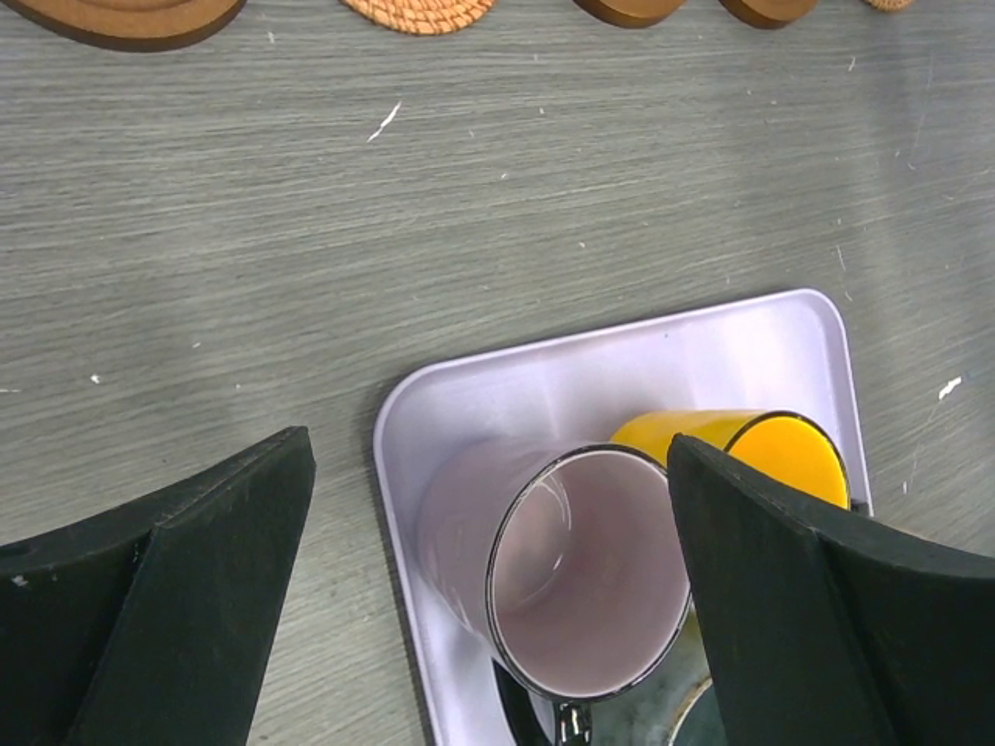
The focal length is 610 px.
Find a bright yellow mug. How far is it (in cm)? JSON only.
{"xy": [782, 443], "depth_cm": 26.5}
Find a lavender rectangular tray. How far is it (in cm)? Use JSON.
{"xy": [762, 353], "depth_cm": 36.7}
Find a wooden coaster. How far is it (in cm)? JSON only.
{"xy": [118, 24], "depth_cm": 21.9}
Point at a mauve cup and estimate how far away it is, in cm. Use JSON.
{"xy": [551, 547], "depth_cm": 28.9}
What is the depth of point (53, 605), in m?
0.06
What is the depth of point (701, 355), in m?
0.35
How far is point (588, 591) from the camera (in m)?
0.27
